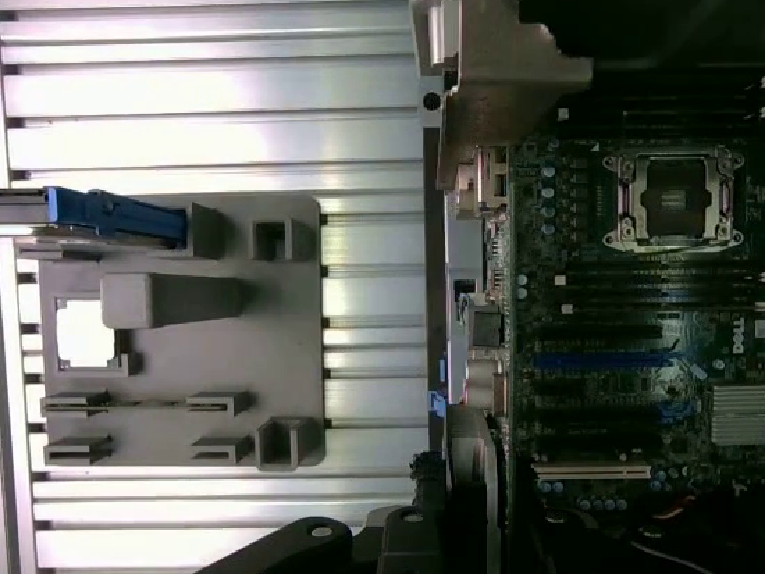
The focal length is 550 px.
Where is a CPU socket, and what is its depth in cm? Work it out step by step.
Pixel: (675, 191)
Edges: (618, 199), (732, 199)
Span in the image = 732 - 618 = 114 px
Actual span ≈ 8.2 cm
Depth = focal length × actual span / span in the image = 550 × 8.2 / 114 = 39.6 cm
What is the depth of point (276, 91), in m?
0.413
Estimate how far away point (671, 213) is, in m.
0.394
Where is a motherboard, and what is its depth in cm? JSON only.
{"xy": [682, 277], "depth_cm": 39.8}
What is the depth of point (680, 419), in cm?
40.6
